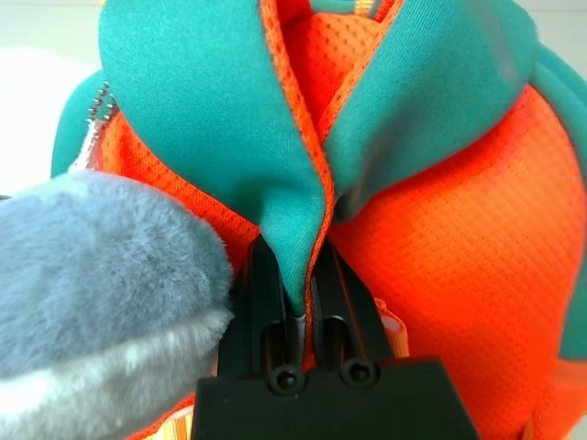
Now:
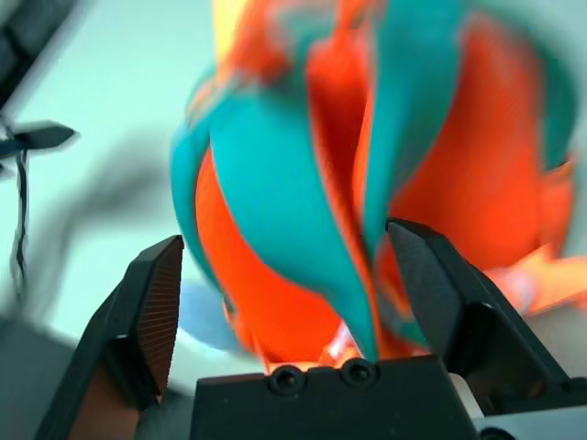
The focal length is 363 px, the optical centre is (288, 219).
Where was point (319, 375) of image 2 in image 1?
on the gripper
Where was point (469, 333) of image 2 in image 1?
on the gripper
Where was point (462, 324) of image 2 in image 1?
on the gripper
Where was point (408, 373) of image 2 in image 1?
on the gripper
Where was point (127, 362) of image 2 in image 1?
on the gripper
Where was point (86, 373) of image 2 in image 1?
on the gripper
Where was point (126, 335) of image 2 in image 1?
on the gripper
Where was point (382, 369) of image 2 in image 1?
on the gripper
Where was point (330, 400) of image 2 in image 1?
on the gripper
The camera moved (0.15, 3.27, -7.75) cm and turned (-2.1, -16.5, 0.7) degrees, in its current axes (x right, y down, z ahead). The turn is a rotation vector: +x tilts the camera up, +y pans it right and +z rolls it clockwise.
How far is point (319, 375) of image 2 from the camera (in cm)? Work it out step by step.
In image 1: it moves with the camera, so can't triangulate
Depth by eye ~ 6.2 cm
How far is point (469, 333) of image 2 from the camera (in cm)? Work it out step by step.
In image 1: it moves with the camera, so can't triangulate
Depth by eye ~ 8.9 cm
